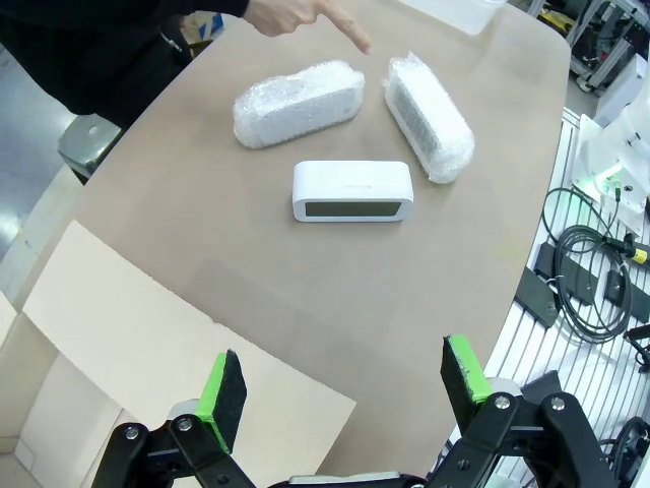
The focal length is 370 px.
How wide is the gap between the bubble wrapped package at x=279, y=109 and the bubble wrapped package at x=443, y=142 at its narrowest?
0.03 meters
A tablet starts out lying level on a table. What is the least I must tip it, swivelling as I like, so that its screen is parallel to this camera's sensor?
18°
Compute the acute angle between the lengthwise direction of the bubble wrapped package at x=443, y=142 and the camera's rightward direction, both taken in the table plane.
71°
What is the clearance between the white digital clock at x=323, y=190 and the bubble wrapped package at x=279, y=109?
0.07 meters
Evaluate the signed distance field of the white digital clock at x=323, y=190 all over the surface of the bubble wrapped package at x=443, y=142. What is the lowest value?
0.04 meters
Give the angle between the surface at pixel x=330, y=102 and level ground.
88°
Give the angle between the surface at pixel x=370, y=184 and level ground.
0°
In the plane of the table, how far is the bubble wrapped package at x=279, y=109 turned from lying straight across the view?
24°
